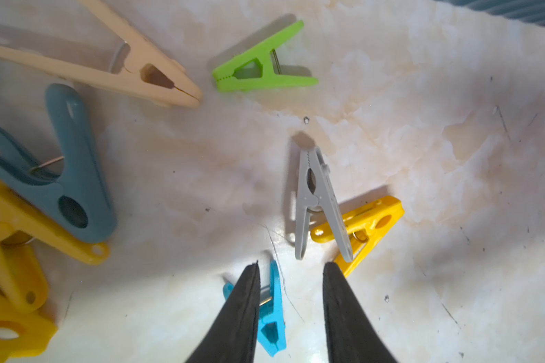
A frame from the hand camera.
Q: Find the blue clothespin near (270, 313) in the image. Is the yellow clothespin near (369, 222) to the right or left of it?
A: right
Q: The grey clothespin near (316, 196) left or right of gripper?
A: right
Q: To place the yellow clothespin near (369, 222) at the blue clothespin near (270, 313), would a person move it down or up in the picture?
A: down
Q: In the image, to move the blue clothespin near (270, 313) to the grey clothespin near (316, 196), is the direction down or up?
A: up
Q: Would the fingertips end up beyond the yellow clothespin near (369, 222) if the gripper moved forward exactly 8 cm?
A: yes
